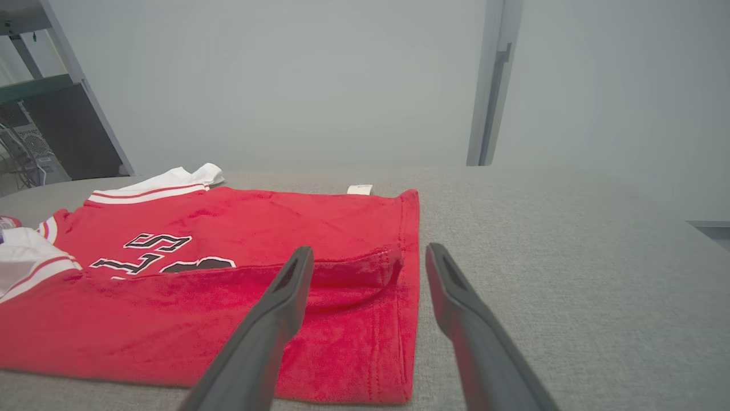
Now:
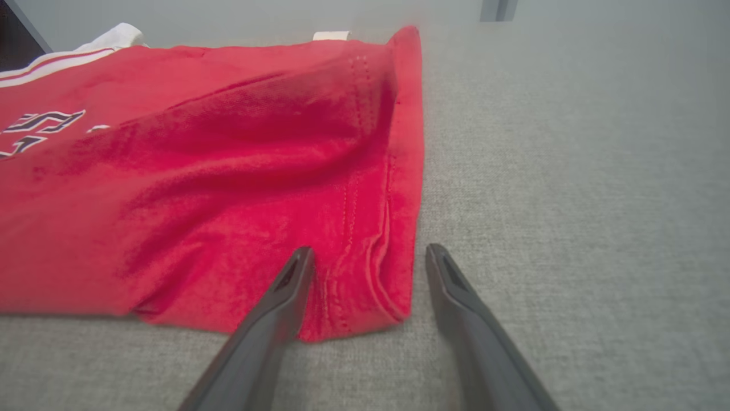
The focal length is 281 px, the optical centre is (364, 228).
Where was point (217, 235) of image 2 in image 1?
[294, 339]
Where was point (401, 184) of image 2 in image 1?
[406, 310]
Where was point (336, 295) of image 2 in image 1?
[368, 382]
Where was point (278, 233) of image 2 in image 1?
[330, 339]
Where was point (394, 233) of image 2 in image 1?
[401, 343]
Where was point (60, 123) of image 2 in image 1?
[172, 244]
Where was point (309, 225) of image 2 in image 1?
[350, 335]
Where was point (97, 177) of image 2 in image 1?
[215, 295]
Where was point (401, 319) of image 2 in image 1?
[407, 399]
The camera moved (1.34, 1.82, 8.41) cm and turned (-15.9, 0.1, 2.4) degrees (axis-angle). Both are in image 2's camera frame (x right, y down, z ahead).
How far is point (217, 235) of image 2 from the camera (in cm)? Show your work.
Match in image 1: (294, 339)
Lens distortion: small
Without the rotation = (294, 339) rotated by (15.9, -0.1, -2.4) degrees = (301, 258)
Parallax in x = 301 - 217 = 84 px
Pixels from centre = 301 - 364 = -63 px
Depth = (focal length * move right - pixels from centre * move ahead) / parallax = (281 * 1.34 - (-63) * 8.41) / 84 = (376.54 - (-529.83)) / 84 = 906.37 / 84 = 10.8 cm
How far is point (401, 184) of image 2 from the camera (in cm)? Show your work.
Match in image 1: (406, 310)
Lens distortion: small
Without the rotation = (406, 310) rotated by (15.9, -0.1, -2.4) degrees = (406, 228)
Parallax in y = 228 - 184 = 44 px
Pixels from centre = 228 - 228 = 0 px
Depth = (focal length * move down - pixels from centre * move ahead) / parallax = (281 * 1.82 - 0 * 8.41) / 44 = (511.42 - 0) / 44 = 511.42 / 44 = 11.6 cm
